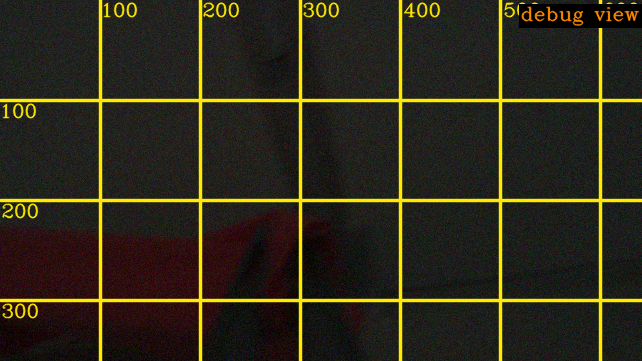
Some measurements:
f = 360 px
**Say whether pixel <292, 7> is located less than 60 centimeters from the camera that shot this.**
Yep.

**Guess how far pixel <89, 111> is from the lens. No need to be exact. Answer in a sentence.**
The estimated depth of pixel <89, 111> from the camera is 32 centimeters.

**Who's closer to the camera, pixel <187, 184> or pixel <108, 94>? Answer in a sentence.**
In the depth comparison of pixel <187, 184> and pixel <108, 94>, the closer one is pixel <108, 94>.

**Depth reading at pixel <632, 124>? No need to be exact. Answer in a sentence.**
Pixel <632, 124> is at a depth of 33 centimeters.

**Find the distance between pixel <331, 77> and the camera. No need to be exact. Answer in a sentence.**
Pixel <331, 77> appears at a camera distance of 30 centimeters.

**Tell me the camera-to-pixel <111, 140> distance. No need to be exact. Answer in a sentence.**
Pixel <111, 140> appears at a camera distance of 33 centimeters.

